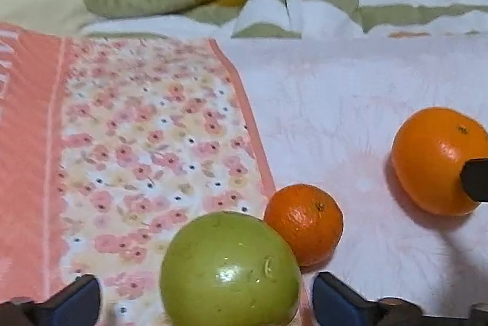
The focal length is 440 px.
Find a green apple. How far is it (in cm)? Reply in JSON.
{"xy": [228, 275], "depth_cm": 14.9}
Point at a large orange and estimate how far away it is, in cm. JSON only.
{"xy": [432, 146], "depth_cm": 18.8}
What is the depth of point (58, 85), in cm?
26.8
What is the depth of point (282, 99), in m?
0.254
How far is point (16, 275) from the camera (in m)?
0.192
